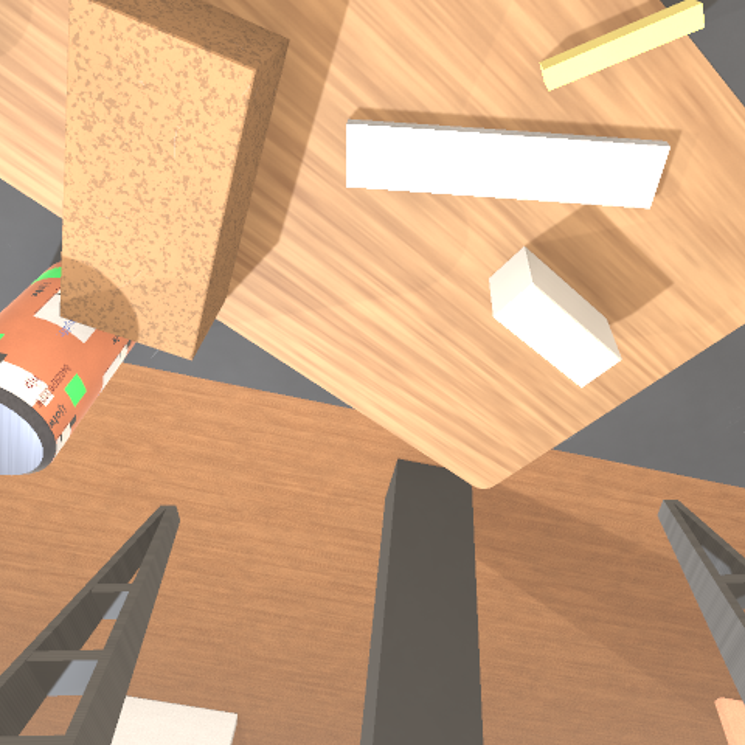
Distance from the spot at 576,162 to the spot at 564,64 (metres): 0.049
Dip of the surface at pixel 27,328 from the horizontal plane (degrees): 90
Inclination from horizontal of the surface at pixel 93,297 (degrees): 0
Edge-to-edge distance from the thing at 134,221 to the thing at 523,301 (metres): 0.143
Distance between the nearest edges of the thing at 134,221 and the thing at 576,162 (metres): 0.037
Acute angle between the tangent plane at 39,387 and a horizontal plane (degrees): 90
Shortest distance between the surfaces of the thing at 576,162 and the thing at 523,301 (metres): 0.030
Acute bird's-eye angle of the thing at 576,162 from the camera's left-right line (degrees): 1
